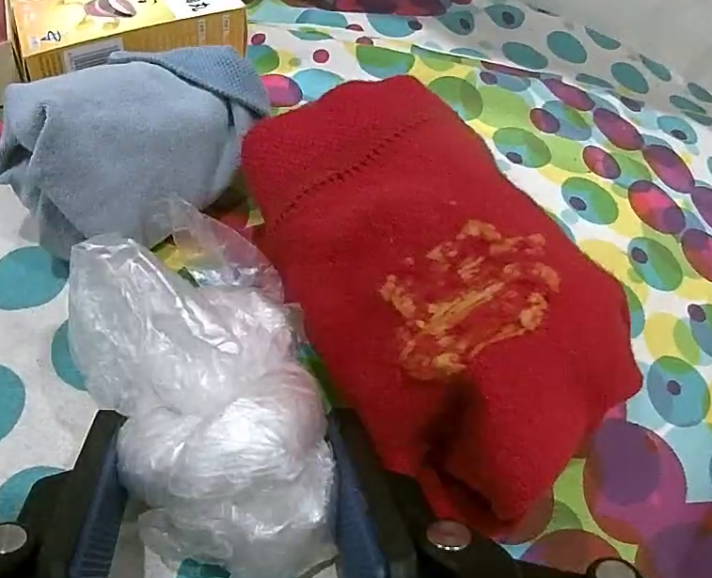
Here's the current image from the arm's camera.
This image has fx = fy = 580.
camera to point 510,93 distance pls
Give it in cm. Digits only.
23.3

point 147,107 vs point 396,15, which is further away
point 396,15

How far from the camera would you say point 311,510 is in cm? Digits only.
9.6

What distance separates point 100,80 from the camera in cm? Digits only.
13.2

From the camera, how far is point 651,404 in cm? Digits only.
15.2

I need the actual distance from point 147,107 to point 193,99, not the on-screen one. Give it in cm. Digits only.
1.7

